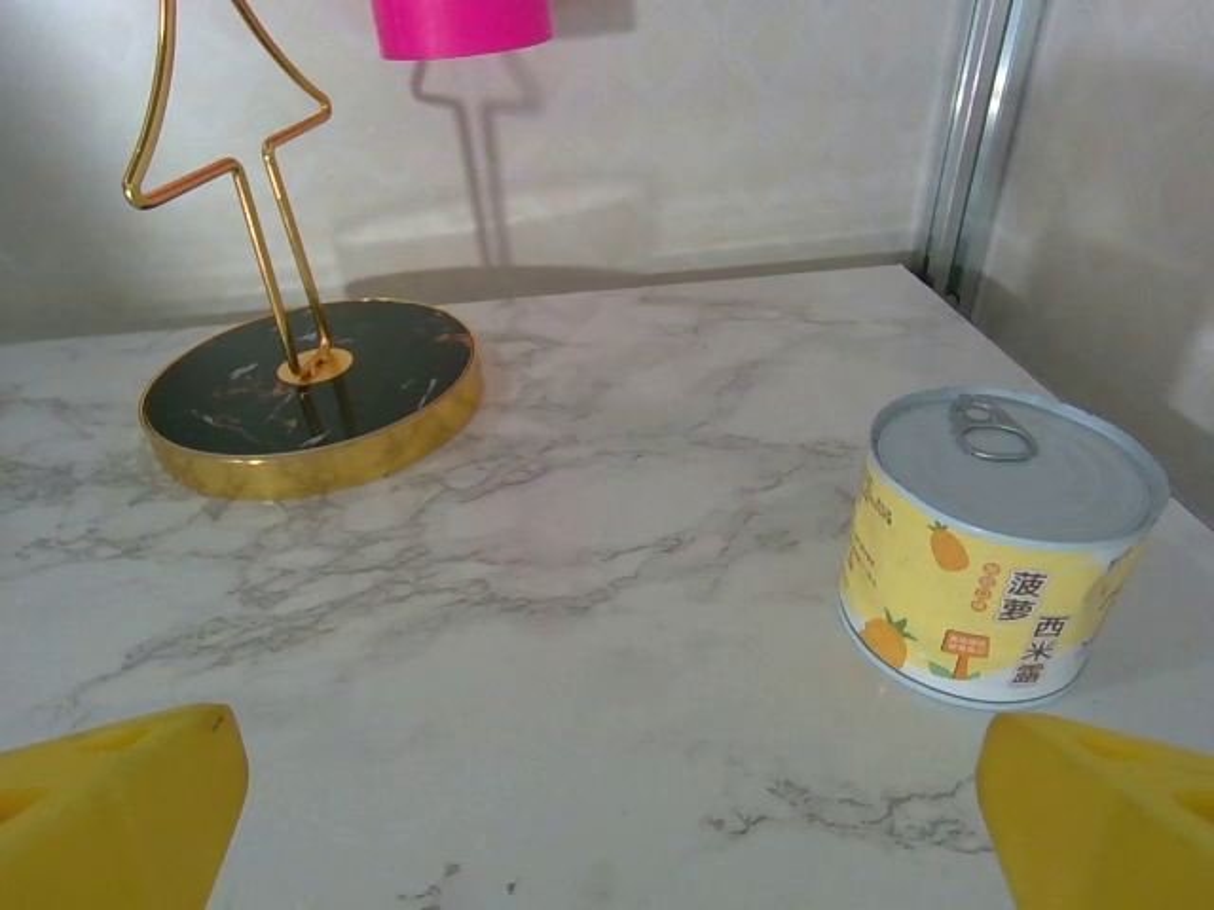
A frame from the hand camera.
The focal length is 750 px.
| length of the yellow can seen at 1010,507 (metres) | 0.096 |
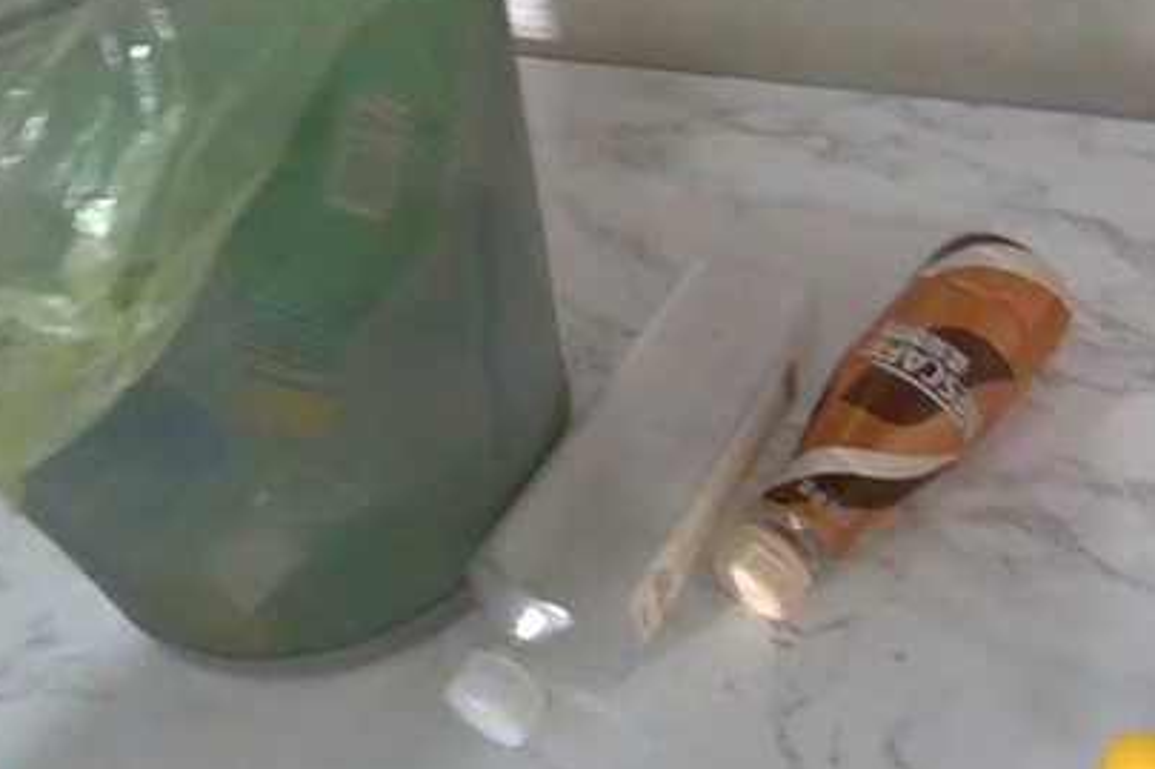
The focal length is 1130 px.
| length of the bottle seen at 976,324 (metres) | 0.166 |
